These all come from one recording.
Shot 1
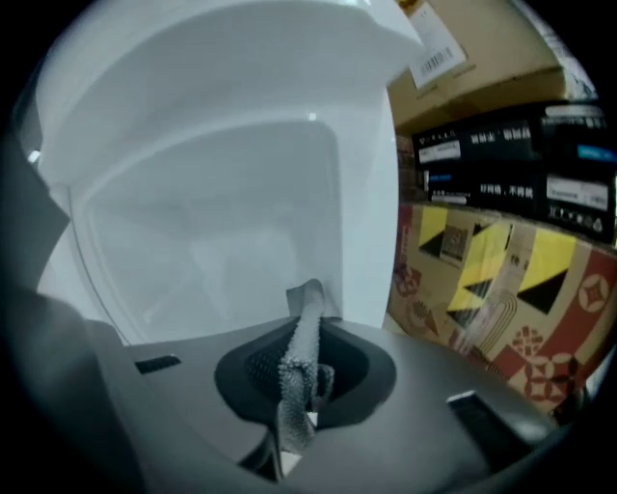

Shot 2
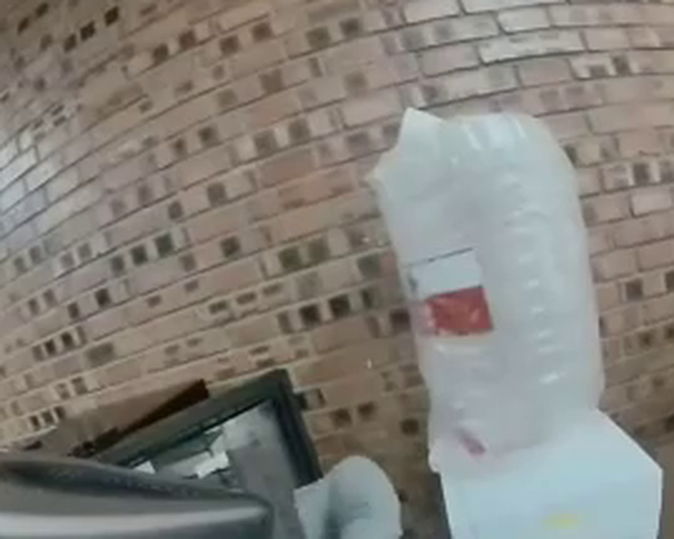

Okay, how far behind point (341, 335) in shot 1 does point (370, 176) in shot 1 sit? It's 2.9 cm farther away.
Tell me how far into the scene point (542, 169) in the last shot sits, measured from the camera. That's 39.8 cm.
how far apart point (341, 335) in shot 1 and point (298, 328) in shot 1 About 3.2 cm apart.
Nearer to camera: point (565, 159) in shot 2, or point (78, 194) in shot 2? Point (565, 159) in shot 2, it seems.
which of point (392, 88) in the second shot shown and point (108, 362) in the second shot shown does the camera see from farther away Point (108, 362) in the second shot shown is more distant.
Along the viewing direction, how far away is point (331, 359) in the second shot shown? Around 75.5 cm.
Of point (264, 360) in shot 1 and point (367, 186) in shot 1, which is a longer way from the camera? That would be point (367, 186) in shot 1.
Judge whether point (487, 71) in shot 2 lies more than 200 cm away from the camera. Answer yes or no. no
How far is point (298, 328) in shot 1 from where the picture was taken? It's about 9.3 cm away.
